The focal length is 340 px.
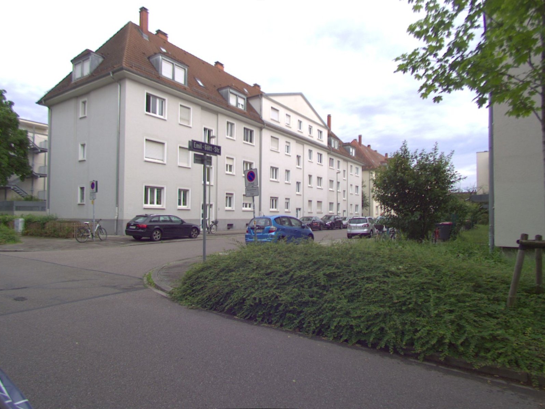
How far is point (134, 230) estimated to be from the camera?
58.6 feet

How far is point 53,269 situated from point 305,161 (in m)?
34.4

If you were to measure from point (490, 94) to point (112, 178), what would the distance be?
22164 mm

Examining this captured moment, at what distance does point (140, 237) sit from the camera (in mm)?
17630

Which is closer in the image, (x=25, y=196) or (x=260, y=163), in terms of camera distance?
(x=260, y=163)

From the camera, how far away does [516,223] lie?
9.97 m

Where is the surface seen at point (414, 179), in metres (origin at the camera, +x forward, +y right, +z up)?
(12.50, 5.17, 0.87)

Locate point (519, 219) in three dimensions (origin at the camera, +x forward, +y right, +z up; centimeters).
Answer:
(994, 708, -41)

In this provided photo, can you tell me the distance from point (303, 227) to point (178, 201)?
41.2ft

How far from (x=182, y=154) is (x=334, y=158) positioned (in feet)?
94.6

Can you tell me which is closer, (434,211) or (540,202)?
(540,202)

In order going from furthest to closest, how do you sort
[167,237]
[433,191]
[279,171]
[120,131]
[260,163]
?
[279,171]
[260,163]
[120,131]
[167,237]
[433,191]

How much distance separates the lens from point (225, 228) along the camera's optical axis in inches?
1143

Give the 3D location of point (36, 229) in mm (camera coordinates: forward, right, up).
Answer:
(20487, -14506, -1476)

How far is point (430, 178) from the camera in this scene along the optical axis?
12157 mm

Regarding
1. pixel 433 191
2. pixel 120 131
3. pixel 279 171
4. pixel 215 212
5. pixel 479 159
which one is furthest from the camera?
pixel 479 159

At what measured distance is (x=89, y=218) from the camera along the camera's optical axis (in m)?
23.2

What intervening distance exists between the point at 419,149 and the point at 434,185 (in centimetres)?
142

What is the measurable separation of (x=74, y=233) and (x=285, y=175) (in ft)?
80.5

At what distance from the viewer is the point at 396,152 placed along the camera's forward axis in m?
13.2

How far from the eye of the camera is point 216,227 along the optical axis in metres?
28.2

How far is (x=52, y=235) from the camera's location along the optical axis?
19472mm

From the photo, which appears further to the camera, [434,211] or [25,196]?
[25,196]
